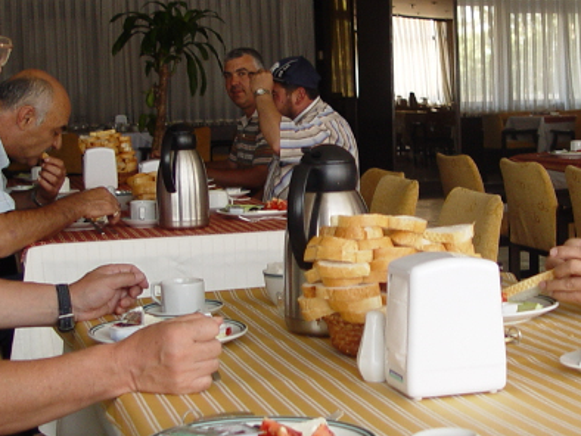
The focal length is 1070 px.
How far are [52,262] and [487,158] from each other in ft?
42.0

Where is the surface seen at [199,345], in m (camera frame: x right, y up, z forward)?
(-0.13, -0.18, 1.56)

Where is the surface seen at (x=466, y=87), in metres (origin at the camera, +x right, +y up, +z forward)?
(2.76, 2.04, 16.64)

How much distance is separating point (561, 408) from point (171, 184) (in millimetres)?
2409

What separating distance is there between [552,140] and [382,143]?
2595 millimetres

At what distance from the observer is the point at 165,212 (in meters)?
3.70

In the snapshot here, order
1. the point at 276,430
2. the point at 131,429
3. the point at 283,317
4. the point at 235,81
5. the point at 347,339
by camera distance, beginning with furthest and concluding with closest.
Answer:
the point at 235,81 → the point at 283,317 → the point at 347,339 → the point at 131,429 → the point at 276,430

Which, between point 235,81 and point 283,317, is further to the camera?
point 235,81

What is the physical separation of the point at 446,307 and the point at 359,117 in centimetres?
1321

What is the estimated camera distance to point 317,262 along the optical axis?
5.65 ft

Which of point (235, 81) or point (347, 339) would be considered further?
point (235, 81)

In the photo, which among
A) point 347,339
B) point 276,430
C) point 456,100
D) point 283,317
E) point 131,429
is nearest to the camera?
point 276,430

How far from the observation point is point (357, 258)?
1673mm

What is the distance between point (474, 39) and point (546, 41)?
1254 mm

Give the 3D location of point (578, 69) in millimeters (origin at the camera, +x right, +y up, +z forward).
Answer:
(4660, 2395, 17067)

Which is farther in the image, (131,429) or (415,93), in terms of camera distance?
(415,93)

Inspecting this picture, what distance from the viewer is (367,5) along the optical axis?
45.5 feet

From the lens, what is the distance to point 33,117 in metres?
4.07

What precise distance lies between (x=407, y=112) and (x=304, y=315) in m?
12.1

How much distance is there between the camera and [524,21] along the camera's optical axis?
55.4 ft

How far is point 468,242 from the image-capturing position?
5.76 feet

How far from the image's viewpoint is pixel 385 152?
13672mm

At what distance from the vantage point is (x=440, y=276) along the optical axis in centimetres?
141
